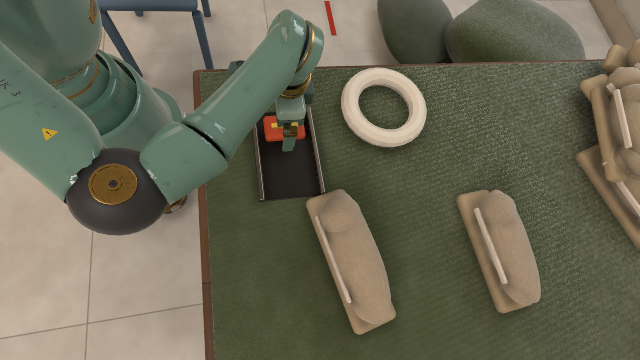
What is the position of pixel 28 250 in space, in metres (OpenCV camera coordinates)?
(-1.102, 0.267, 1.183)

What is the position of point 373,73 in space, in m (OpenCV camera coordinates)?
(0.135, -0.270, 0.792)

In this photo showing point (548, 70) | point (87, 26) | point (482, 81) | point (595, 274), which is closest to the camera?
point (87, 26)

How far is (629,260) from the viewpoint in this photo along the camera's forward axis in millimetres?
775

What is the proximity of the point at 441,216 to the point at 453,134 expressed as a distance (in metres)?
0.228

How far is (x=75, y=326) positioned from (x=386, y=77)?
135.8 centimetres

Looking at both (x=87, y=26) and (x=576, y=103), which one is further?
(x=576, y=103)

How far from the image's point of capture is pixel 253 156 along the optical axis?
70.2cm

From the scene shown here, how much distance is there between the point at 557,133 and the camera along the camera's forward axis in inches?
34.34

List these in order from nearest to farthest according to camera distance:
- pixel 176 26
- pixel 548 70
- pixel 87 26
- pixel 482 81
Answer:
pixel 87 26 → pixel 482 81 → pixel 548 70 → pixel 176 26

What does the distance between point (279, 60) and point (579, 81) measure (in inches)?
40.22

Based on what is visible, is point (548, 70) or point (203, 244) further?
point (548, 70)

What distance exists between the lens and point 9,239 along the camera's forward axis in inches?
46.64

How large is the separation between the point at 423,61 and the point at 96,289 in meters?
1.829

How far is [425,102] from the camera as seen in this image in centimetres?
83.2

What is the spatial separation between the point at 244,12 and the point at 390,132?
1.396m

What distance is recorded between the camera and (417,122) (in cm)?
76.5

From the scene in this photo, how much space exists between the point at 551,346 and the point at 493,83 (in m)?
0.671

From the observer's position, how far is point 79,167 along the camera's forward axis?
11.24 inches

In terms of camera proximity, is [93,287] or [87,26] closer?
[87,26]

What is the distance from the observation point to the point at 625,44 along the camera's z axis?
2082mm

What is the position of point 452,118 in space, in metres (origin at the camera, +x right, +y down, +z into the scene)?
(0.351, -0.163, 0.829)

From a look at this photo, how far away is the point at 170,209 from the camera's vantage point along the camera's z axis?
47.30 inches
